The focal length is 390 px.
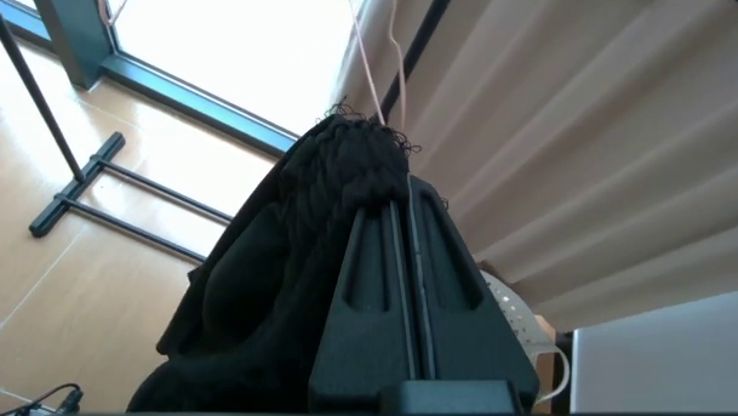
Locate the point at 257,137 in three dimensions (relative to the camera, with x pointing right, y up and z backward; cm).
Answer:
(-36.8, 23.3, -129.1)

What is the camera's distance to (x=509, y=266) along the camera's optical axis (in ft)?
3.534

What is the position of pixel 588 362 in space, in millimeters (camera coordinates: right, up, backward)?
(749, -526, -1327)

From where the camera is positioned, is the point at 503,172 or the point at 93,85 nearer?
the point at 503,172

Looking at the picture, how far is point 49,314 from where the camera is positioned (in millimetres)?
971

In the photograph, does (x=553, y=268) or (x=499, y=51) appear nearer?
(x=499, y=51)

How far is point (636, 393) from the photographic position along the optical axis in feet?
3.719

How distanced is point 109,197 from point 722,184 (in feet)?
4.682

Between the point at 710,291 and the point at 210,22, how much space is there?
147.1 cm

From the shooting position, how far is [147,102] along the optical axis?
4.152 feet

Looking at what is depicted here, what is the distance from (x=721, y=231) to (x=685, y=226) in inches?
2.60

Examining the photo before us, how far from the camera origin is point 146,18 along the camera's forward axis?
1.132 metres

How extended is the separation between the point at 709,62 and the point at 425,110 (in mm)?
440

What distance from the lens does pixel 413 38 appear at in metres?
0.686

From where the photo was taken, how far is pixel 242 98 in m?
1.310

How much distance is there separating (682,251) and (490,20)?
65.8 centimetres

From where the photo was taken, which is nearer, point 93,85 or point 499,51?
point 499,51

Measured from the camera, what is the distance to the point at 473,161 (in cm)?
86.7

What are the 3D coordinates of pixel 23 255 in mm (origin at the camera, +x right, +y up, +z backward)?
(-900, -123, -1005)

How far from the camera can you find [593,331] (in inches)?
53.43

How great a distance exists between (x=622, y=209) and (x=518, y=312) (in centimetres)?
45.7
